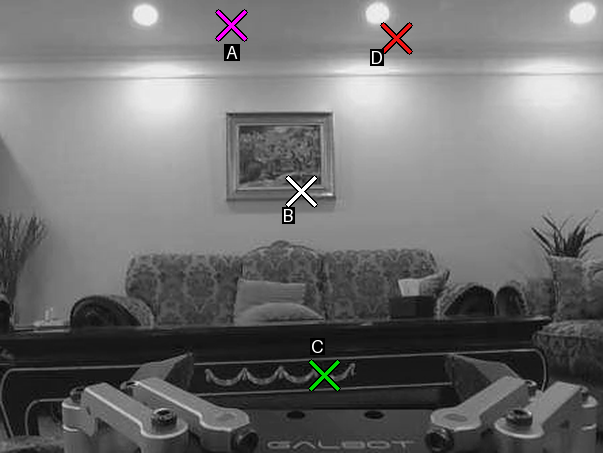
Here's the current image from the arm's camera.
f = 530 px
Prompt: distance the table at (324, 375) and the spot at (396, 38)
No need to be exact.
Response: 3.2m

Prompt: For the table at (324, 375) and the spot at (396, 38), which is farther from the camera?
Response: the spot at (396, 38)

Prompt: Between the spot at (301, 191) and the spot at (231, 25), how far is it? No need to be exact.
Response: 1.3m

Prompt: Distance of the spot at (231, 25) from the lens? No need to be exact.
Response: 3.8m

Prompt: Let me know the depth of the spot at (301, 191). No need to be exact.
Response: 3.9m

